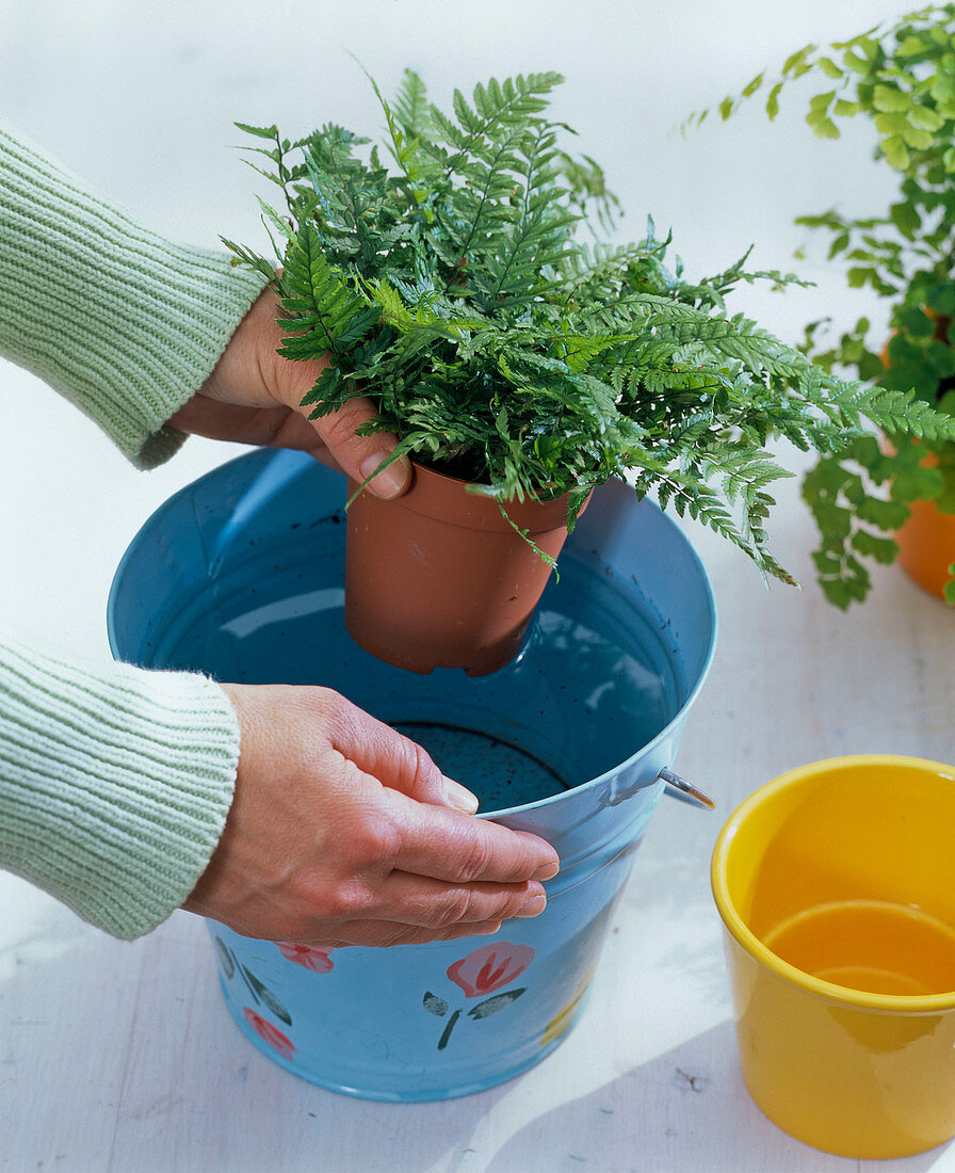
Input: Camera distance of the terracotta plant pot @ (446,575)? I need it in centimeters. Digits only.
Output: 84.5
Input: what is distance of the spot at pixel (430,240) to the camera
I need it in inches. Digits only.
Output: 32.2
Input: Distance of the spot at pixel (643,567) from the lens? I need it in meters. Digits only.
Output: 0.924
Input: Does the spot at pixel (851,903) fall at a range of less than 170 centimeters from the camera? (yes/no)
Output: yes
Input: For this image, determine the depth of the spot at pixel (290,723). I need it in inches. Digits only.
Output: 30.3
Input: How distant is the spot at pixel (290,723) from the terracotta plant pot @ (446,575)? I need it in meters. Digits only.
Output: 0.114
